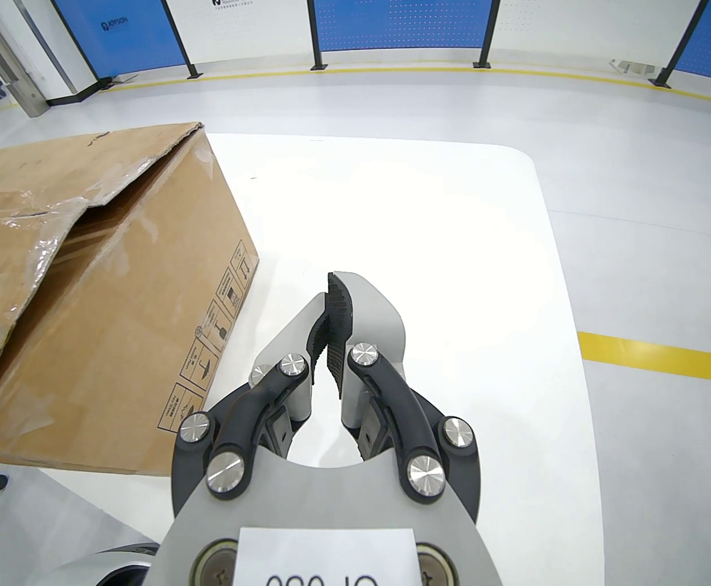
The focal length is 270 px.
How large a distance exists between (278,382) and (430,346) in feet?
0.669

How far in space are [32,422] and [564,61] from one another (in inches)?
130.21

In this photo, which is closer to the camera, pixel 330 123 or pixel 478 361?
pixel 478 361

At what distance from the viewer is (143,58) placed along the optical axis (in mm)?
2524

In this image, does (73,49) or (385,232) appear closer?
(385,232)

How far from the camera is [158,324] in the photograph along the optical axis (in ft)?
0.561

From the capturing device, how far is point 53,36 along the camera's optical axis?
2231 mm

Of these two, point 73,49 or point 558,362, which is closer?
point 558,362

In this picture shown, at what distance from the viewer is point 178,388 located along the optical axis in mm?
193

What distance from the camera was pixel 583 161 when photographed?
56.46 inches

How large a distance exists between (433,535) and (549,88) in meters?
2.775

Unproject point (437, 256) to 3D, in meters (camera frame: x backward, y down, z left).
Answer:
(-0.327, -0.041, -0.091)

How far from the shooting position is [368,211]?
0.377 m

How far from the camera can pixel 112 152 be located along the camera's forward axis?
0.179 metres

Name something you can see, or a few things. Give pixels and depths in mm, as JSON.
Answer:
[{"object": "box", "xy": [103, 290], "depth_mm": 133}]

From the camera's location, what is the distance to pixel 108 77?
9.199 ft

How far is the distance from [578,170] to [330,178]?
1.589 metres

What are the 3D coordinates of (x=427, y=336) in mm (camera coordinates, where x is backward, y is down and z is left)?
(-267, 44, -64)
